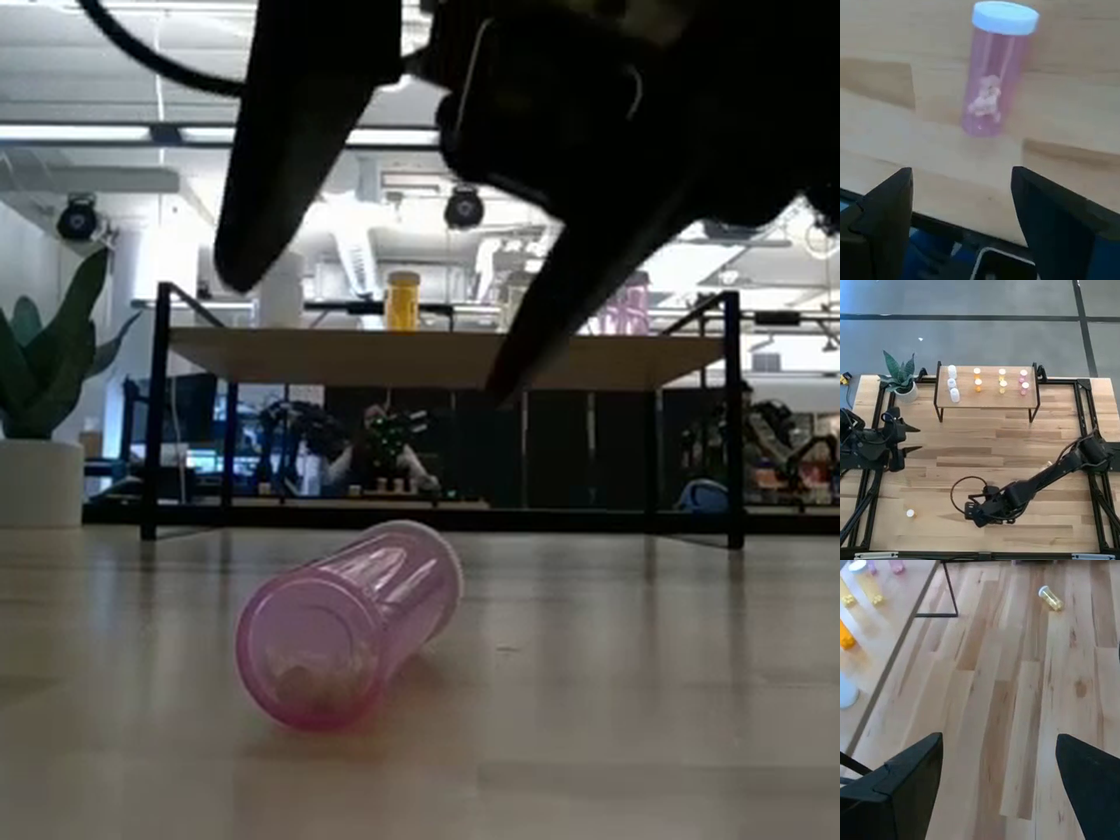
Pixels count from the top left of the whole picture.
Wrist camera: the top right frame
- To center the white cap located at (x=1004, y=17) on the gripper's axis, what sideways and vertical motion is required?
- right 1.4 cm and up 6.1 cm
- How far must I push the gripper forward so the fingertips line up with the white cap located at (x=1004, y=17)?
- 1.8 cm
